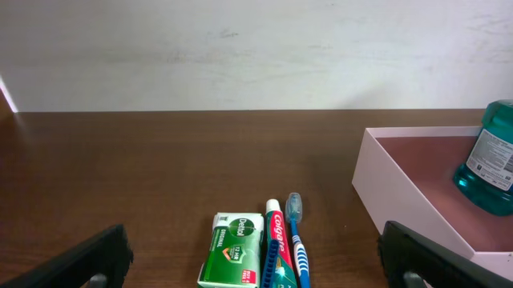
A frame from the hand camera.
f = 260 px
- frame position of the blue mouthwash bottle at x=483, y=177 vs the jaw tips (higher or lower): higher
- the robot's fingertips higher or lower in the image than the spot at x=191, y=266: higher
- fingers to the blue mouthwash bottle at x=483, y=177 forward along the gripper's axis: 207 millimeters
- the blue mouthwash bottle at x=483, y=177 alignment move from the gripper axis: right by 289 millimeters, down by 110 millimeters
